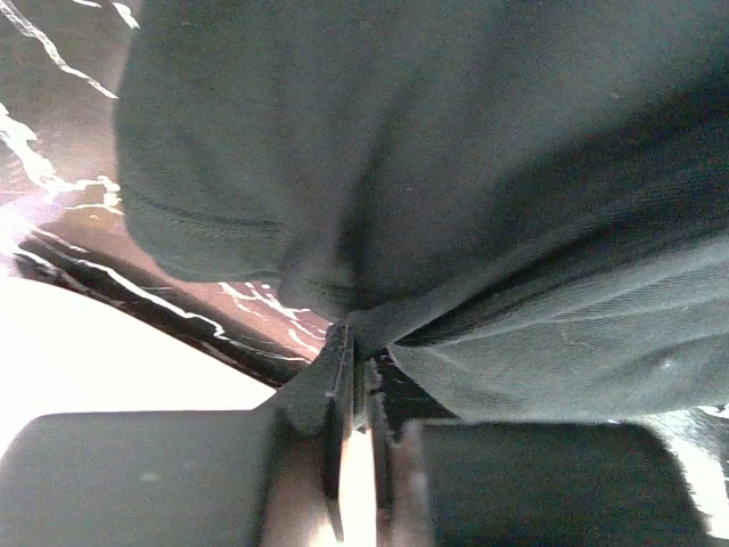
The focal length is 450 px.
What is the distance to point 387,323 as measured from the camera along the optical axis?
0.508 ft

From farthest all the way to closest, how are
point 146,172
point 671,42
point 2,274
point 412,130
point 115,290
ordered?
point 2,274 > point 115,290 > point 146,172 > point 412,130 > point 671,42

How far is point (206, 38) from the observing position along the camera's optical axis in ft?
0.350

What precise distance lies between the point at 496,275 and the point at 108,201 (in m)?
0.158

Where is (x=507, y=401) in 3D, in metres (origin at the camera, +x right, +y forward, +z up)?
(0.059, 0.184, -0.052)

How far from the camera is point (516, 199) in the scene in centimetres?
12.3

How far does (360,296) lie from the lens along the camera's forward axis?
6.51 inches

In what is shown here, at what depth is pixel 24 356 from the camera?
265mm

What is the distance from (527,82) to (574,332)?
9.1 cm

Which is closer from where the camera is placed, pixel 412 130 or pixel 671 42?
pixel 671 42

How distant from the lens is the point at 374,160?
0.408ft

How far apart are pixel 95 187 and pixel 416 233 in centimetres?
13.4

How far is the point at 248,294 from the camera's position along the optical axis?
0.705 feet

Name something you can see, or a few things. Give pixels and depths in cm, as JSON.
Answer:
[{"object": "cloth", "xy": [456, 171], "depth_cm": 11.9}]

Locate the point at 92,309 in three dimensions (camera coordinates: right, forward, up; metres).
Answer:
(-0.155, 0.249, -0.018)

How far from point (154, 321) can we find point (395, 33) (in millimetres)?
223

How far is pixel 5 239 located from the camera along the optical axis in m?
0.245

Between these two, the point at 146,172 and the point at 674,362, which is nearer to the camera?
the point at 146,172
